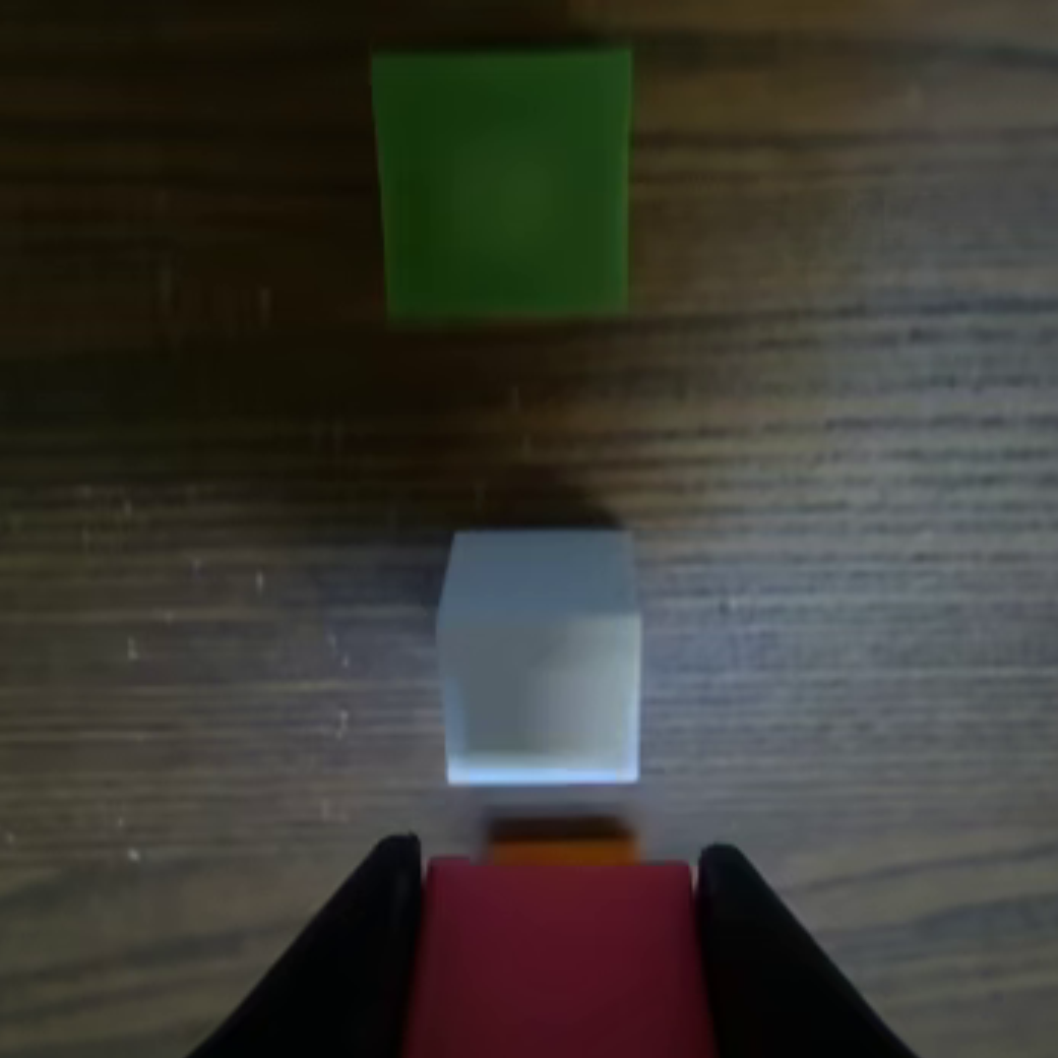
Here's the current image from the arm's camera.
[request] If you read the image row by row starting at the bottom edge, which of the red cube @ (559, 980) or the green cube @ (501, 181) comes up first?
[reply] The red cube.
[request] If the red cube @ (559, 980) and the white cube @ (544, 650) were slid sideways until both sat on one line of sight from the camera, which would block the view of the other, the white cube @ (544, 650) or the red cube @ (559, 980)?
[reply] The red cube.
[request] With focus locked on the red cube @ (559, 980), does the white cube @ (544, 650) sit in front of the focus or behind the focus?
[reply] Behind the focus.
[request] Cropping away the upper part of the picture bit by bit, which of the white cube @ (544, 650) or the green cube @ (501, 181) is the last to remain?
[reply] The white cube.
